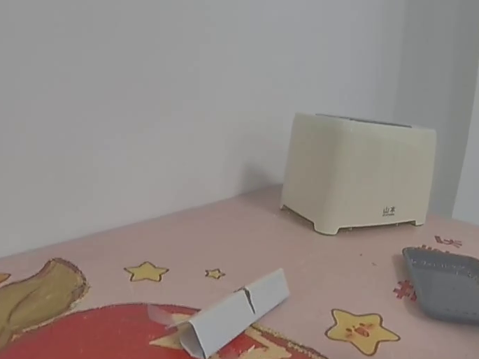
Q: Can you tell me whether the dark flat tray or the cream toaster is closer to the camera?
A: The dark flat tray
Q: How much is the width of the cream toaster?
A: 151 mm
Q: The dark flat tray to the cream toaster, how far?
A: 228 mm
